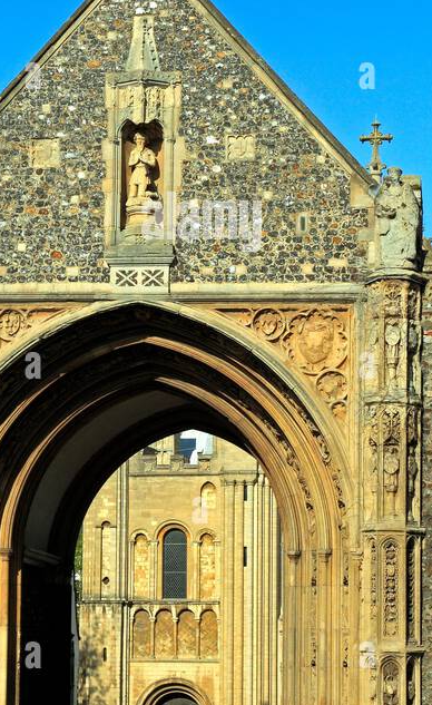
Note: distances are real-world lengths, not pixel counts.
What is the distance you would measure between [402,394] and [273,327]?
1.79 meters

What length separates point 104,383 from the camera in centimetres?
2587

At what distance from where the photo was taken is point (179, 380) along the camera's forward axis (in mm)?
25983

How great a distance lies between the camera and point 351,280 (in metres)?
24.5

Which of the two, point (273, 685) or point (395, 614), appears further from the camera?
point (273, 685)

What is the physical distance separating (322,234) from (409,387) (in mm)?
2144

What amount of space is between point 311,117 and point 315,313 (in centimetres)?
242

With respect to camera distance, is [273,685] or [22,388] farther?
[273,685]

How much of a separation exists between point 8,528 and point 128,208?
4224mm

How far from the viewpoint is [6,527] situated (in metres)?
25.6

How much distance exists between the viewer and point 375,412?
23978mm

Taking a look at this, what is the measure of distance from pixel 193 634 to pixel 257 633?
92.2 inches

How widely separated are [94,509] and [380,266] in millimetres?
38884

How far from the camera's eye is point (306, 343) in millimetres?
24568

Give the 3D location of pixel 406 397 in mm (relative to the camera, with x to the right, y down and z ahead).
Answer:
(2208, 514, 23974)

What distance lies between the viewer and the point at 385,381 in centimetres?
2406

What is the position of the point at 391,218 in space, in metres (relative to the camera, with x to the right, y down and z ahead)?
(2.07, -1.57, 24.33)

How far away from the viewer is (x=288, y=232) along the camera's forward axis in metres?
24.7

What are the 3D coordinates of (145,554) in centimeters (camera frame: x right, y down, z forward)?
(-210, 599, 6179)

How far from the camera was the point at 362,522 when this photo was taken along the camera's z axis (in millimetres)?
24089

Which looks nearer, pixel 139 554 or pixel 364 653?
pixel 364 653
